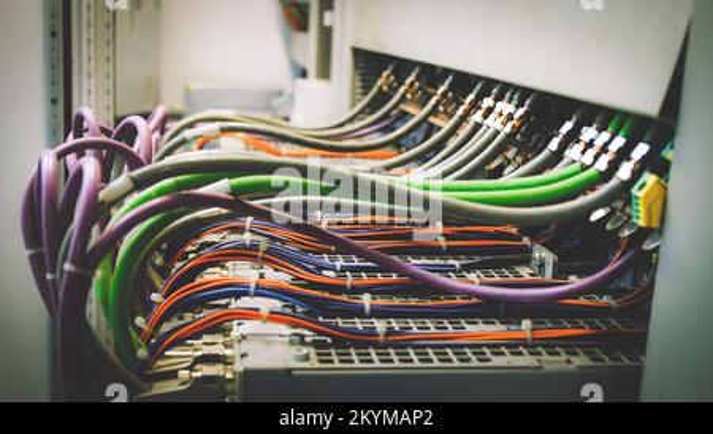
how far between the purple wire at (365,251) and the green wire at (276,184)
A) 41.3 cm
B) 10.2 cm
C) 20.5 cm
B
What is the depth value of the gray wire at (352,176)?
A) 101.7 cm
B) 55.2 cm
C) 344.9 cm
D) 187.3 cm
A
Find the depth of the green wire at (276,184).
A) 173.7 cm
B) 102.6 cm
B
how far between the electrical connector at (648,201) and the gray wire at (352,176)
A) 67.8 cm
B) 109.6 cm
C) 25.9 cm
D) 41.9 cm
C
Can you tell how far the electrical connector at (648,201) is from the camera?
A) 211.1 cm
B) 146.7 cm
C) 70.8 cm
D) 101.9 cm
D
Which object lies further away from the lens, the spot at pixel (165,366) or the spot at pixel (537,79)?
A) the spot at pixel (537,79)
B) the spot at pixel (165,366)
A
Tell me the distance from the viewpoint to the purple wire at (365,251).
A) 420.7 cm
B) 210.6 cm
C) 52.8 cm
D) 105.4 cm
D
